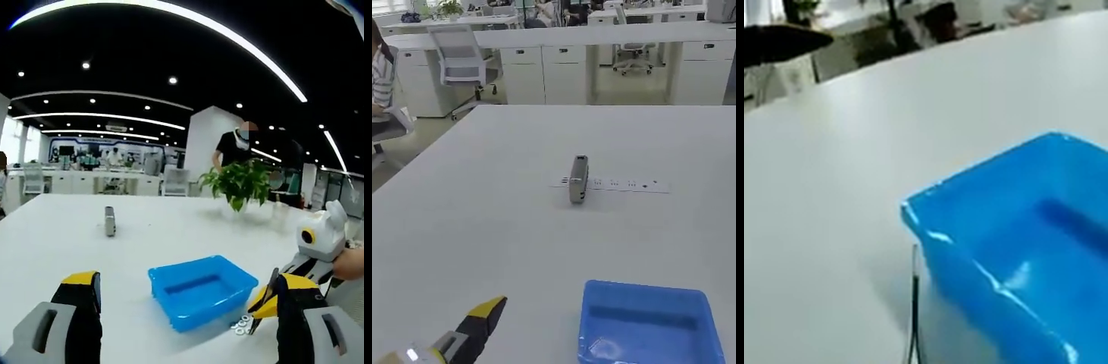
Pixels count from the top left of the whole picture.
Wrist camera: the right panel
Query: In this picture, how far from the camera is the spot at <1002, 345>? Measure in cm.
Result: About 16.3 centimeters.
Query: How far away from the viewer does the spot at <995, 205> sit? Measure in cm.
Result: 22.8 centimeters from the camera.
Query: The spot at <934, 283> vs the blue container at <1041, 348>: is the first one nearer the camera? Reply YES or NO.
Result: NO
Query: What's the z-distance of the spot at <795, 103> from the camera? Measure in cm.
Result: 61.4 centimeters from the camera.
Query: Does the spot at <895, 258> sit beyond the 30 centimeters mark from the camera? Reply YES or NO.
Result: NO
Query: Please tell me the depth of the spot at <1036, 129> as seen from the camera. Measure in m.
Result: Its depth is about 0.367 meters.
